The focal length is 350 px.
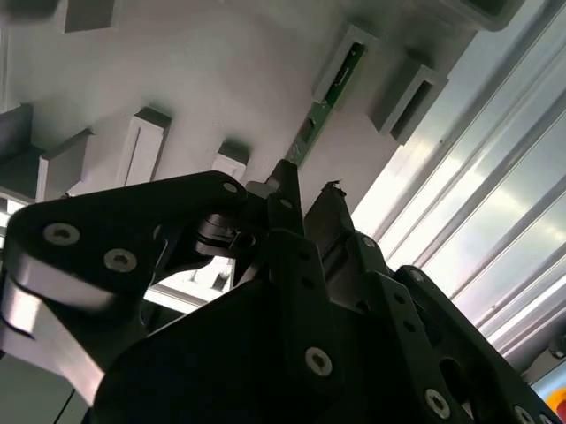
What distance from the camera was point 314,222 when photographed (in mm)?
148

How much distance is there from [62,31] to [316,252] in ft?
0.433

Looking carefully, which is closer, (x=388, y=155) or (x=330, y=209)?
(x=330, y=209)

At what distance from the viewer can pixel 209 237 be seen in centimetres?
10.4

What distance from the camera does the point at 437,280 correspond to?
254mm

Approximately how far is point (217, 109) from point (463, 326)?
0.151 meters

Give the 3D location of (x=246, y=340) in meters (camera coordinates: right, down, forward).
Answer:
(-0.007, 0.026, 0.070)

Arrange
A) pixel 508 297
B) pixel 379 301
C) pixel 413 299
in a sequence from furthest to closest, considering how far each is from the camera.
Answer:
pixel 508 297
pixel 413 299
pixel 379 301

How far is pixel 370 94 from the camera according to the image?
180 mm

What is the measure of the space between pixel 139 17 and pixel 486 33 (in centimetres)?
16.9

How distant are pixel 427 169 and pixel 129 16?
18.0cm

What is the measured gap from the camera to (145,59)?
0.575 feet

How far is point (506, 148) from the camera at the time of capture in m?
0.201

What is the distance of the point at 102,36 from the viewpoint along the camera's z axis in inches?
6.72

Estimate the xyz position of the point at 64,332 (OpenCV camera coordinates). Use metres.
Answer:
(-0.039, 0.022, 0.063)

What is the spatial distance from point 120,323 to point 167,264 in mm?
28

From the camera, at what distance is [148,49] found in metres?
0.173

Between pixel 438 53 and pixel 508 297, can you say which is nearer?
pixel 438 53

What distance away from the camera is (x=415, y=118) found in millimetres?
164

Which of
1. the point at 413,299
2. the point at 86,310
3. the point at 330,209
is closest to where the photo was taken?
the point at 86,310

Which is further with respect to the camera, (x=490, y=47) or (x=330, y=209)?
(x=490, y=47)

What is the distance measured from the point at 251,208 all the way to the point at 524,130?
174 millimetres

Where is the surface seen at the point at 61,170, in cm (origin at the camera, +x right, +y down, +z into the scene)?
(-11.6, -2.1, 18.3)
